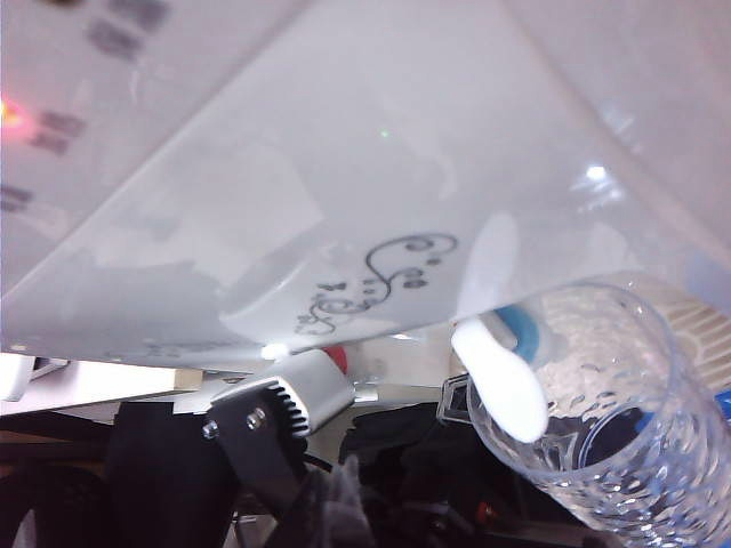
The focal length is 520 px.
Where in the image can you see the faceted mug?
(617, 422)

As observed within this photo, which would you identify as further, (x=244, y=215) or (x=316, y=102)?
(x=244, y=215)

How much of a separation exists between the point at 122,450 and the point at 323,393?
47.82 inches

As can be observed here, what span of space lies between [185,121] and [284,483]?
14.2cm

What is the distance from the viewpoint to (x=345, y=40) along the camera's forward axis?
53 millimetres

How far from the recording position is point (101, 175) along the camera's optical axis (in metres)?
0.077

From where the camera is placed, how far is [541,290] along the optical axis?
0.139 meters

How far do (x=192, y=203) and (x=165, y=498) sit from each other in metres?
1.096

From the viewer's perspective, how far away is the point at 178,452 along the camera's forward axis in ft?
3.325

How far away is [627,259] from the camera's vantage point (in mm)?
120

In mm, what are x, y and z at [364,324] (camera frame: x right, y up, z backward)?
(-2, -17, -165)

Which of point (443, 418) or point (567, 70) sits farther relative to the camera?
point (443, 418)

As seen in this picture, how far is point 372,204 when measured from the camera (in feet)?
0.288

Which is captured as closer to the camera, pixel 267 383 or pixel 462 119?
pixel 462 119

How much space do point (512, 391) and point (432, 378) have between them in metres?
0.258

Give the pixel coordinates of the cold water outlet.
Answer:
(520, 325)

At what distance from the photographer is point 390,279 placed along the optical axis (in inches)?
4.92

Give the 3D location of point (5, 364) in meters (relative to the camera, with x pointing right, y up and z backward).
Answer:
(-0.421, -0.106, -0.597)

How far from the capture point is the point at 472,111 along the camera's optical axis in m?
0.065
